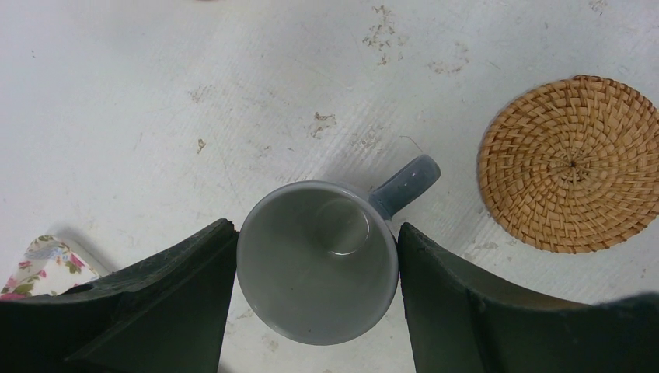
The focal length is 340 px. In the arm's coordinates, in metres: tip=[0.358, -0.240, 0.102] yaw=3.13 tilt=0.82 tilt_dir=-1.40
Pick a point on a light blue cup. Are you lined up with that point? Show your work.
Light blue cup: pixel (319, 258)
Where the gripper would land if it went straight down: (333, 214)
Gap right in the picture ≈ -0.007 m
Gap up in the picture ≈ -0.023 m
Picture right, in the arm's axes = (cos(yaw), sin(yaw)) = (cos(3.13), sin(3.13)) = (-1.000, 0.012)
Picture up, in the arm's axes = (-sin(yaw), cos(yaw)) = (-0.012, -1.000)
Move = gap right * picture right + gap up * picture up = -0.007 * (-1.000, 0.012) + (-0.023) * (-0.012, -1.000) = (0.007, 0.023) m
Goal = tip + move = (0.358, -0.240) + (0.007, 0.023) = (0.365, -0.217) m
Distance to move = sqrt(0.007^2 + 0.023^2) = 0.024 m
Lined up (within 0.02 m)? 0.024 >= 0.02, so no
